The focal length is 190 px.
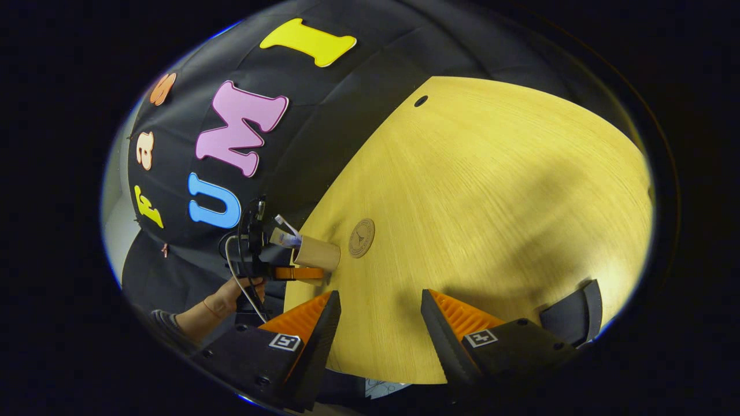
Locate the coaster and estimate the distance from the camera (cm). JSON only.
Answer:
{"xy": [361, 237], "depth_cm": 36.0}

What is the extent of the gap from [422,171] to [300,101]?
1.560 feet

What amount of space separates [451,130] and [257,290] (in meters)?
0.490

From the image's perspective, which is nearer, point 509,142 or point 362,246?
point 509,142

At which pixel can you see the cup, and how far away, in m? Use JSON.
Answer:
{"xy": [318, 254], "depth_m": 0.374}

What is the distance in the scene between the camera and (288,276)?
1.103ft

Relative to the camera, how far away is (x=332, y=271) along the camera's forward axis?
0.400 m

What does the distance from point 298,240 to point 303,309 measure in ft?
0.939

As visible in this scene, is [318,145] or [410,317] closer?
[410,317]

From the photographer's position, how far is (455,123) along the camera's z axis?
0.848ft

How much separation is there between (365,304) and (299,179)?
1.977 ft

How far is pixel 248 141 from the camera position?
498mm

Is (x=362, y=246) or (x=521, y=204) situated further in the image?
(x=362, y=246)

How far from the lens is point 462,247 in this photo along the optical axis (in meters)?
0.173

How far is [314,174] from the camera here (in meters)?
0.693

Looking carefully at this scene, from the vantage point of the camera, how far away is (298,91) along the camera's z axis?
42.3 centimetres

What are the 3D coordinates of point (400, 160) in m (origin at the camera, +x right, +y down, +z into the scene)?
(0.060, -0.123, 0.366)

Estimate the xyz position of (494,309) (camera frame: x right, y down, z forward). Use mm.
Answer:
(105, 93, 111)

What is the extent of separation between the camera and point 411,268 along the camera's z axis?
221 millimetres
